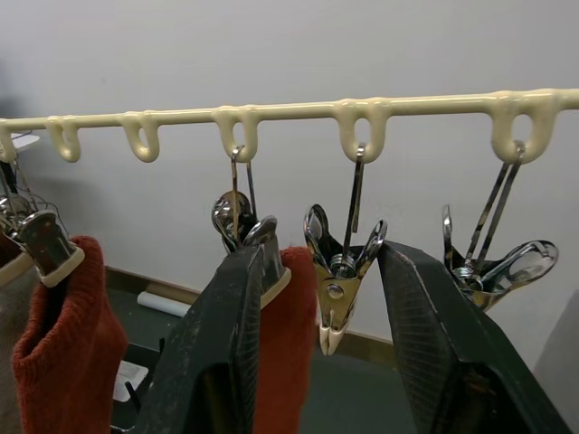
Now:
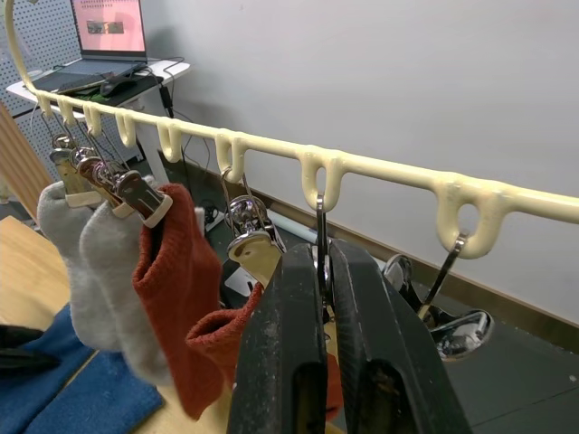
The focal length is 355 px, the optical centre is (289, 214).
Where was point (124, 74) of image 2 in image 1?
out of view
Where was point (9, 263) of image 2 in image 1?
out of view
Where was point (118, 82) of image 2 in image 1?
out of view
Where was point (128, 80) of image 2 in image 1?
out of view
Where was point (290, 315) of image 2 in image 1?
on the gripper
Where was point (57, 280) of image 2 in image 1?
out of view
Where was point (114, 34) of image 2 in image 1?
out of view
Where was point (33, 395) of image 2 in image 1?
out of view
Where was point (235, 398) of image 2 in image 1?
on the gripper
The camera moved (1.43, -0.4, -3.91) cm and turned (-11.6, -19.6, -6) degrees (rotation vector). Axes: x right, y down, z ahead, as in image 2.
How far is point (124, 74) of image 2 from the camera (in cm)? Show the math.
Same point in image 1: out of view, so can't triangulate
Depth by eye ≈ 107.8 cm
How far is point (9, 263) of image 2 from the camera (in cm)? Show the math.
Same point in image 1: out of view, so can't triangulate
Depth by eye ≈ 46.6 cm
